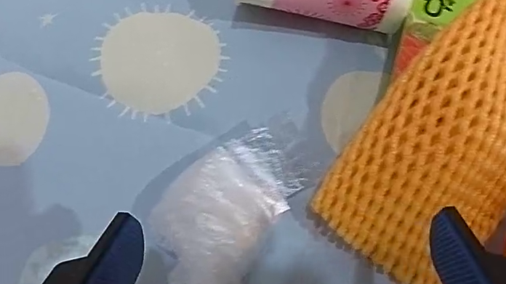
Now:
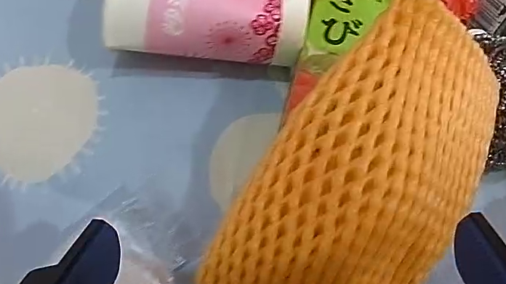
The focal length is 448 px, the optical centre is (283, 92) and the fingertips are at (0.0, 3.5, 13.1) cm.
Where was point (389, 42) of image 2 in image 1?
[491, 11]
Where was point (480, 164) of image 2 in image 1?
out of view
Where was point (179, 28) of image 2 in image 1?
out of view
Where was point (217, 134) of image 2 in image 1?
[327, 84]
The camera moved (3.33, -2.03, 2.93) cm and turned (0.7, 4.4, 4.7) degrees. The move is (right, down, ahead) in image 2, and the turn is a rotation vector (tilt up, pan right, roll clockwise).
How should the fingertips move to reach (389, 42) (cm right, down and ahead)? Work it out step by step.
Match in image 1: (491, 11)
Lens distortion: too large to triangulate
Depth ~ 13.7 cm
Right of the camera = (x - centre x) * depth / focal length = (389 - 283) * 13.7 / 448 = 3.2 cm
Down from the camera = (y - centre y) * depth / focal length = (42 - 92) * 13.7 / 448 = -1.5 cm
Offset = (right, down, depth) - fingertips = (3.2, -1.5, 13.7) - (0.0, 3.5, 13.1) = (3.2, -5.0, 0.6) cm
Would the fingertips close on that exact spot? no
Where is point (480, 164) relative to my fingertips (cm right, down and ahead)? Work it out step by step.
Match in image 1: out of view, so can't triangulate
Depth ~ 15.2 cm
Right of the camera ~ 7.2 cm
Down from the camera ~ 2.7 cm
Offset = (right, down, depth) - fingertips = (7.2, 2.7, 15.2) - (0.0, 3.5, 13.1) = (7.2, -0.8, 2.1) cm
Would the fingertips close on that exact spot? no
